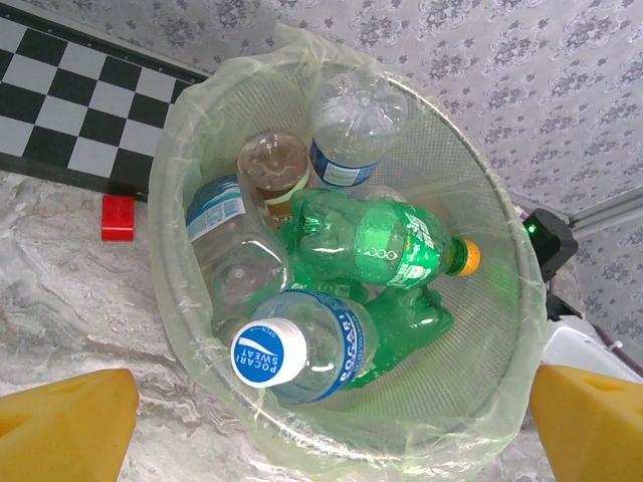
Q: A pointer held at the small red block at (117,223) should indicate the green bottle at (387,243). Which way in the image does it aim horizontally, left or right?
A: right
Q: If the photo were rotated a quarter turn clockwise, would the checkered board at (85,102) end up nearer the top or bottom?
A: top
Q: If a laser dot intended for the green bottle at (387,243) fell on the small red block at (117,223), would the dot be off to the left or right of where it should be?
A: left
